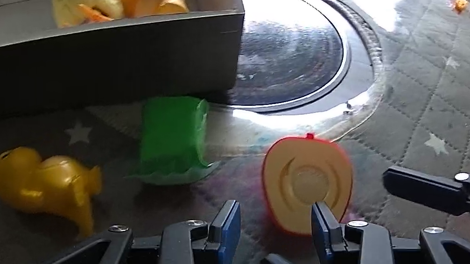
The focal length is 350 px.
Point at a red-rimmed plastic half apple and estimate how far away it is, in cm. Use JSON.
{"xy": [305, 185], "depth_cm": 19.1}
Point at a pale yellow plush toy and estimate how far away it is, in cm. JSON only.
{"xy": [85, 2], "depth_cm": 22.4}
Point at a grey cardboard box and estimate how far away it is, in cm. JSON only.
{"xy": [69, 58], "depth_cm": 19.2}
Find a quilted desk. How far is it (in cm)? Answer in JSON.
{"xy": [461, 96], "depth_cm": 33.4}
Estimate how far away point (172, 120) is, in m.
0.204
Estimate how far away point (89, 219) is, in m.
0.165
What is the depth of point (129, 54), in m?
0.210
